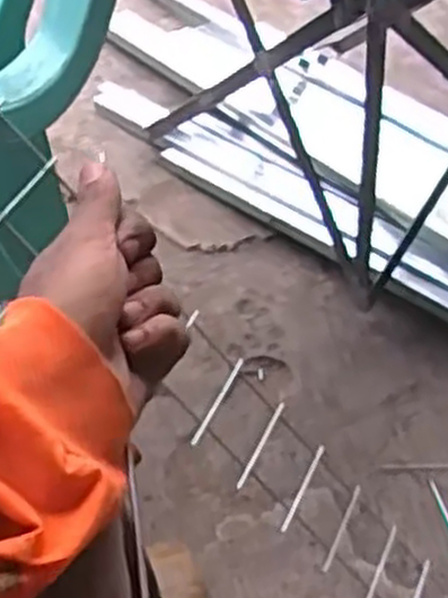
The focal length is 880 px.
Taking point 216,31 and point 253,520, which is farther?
point 216,31

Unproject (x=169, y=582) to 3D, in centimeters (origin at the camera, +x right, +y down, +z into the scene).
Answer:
(-5.0, 26.5, 83.9)

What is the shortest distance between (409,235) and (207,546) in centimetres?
44.6

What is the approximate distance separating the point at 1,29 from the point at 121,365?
479mm

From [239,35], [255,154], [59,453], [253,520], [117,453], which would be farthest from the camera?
[239,35]

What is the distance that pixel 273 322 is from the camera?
113.1 centimetres

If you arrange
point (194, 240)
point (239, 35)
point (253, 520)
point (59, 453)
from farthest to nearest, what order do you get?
1. point (239, 35)
2. point (194, 240)
3. point (253, 520)
4. point (59, 453)

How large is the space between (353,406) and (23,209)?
1.793 ft

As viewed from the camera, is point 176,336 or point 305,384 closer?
point 176,336

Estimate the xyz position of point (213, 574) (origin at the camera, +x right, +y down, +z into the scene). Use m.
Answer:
(-0.010, 0.274, 0.892)

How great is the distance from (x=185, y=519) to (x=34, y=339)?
23.91 inches

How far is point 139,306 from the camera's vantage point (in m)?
0.431

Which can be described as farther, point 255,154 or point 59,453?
point 255,154

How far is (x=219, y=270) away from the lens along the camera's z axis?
1.196 m

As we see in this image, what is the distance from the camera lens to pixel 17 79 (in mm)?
635

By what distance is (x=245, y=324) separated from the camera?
1124 mm

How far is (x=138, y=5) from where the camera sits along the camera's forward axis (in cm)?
169.6

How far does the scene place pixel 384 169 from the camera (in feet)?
4.219

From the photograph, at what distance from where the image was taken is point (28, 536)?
0.334 metres

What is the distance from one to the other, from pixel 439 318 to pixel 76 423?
79.5cm

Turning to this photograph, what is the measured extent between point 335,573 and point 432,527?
120 mm

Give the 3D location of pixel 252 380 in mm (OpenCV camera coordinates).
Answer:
(34, 96, 1048)

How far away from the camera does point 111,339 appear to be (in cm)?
39.3
